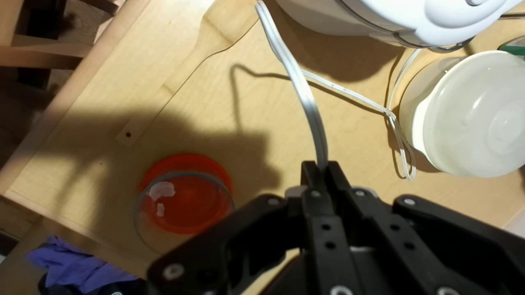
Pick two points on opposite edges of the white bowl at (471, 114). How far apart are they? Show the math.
Real span ≈ 19.5 cm
Opposite edges: (461, 57), (461, 175)
Span in pixels = 175 - 57 = 118 px
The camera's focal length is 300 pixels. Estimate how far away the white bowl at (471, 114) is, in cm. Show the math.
Distance = focal length · real span / span in pixels = 300 · 19.5 / 118 = 49.6 cm
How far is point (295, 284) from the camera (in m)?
0.084
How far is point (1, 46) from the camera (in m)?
0.357
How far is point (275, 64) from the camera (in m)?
0.497
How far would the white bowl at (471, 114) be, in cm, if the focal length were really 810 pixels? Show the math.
Distance = focal length · real span / span in pixels = 810 · 19.5 / 118 = 133.9 cm
